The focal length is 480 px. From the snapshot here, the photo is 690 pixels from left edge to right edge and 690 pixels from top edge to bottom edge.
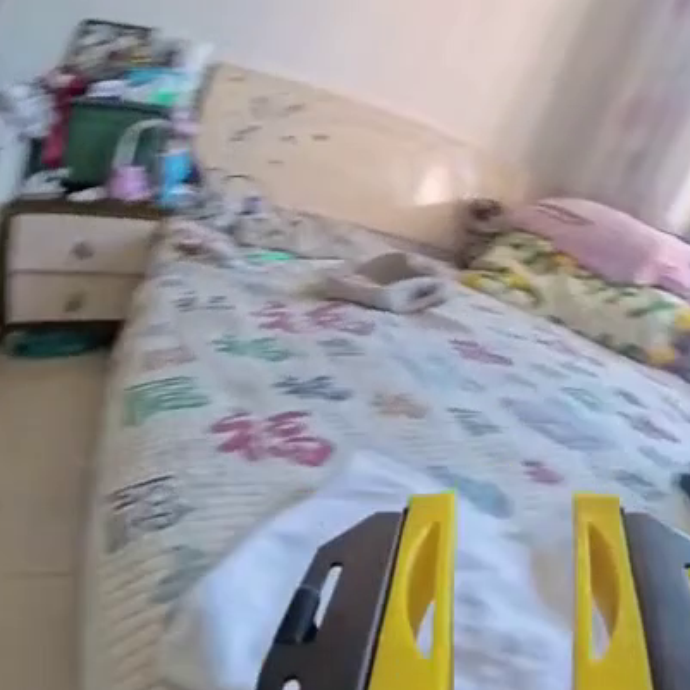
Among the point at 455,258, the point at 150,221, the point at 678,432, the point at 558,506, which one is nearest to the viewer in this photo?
the point at 558,506

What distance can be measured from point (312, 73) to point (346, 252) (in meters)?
1.132

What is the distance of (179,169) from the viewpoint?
1.993m

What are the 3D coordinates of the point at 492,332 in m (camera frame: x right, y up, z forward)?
(0.388, 0.040, 1.261)

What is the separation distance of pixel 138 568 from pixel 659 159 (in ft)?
9.379

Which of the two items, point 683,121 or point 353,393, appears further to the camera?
point 683,121

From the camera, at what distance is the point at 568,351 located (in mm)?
1312

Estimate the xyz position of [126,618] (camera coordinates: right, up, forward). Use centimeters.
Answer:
(-15.0, -15.5, 26.7)

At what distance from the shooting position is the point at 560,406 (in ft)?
2.612

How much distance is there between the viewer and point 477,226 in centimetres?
266.3

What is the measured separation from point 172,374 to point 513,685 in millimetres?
551

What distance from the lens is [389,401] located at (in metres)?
0.649

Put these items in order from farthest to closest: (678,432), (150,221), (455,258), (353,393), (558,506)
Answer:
(455,258) > (150,221) > (678,432) > (353,393) > (558,506)

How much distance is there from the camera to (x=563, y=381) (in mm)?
962

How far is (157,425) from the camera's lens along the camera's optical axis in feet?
1.645

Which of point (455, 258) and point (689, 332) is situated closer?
point (689, 332)

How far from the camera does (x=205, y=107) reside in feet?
7.339

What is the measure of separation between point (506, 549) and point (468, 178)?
269.4cm

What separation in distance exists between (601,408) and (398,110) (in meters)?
2.180

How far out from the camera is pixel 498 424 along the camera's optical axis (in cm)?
65.1

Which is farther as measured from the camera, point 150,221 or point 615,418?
point 150,221

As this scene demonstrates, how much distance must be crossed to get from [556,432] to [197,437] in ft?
1.663

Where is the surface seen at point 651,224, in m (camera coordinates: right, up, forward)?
(1.561, 0.745, 2.247)
